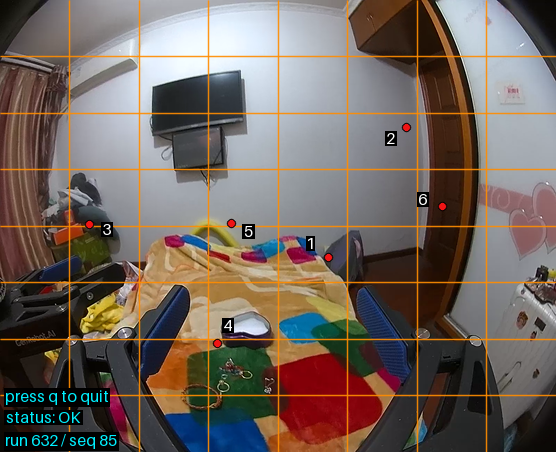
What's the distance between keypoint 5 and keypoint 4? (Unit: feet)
Around 4.4 ft
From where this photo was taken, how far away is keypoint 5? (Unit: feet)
Around 5.6 ft
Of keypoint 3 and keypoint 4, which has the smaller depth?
Keypoint 4
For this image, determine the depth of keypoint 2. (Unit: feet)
Around 5.2 ft
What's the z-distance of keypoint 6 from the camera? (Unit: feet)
Around 4.9 ft
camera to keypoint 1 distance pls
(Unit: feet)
Around 5.4 ft
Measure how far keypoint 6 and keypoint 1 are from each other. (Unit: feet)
Around 4.0 ft
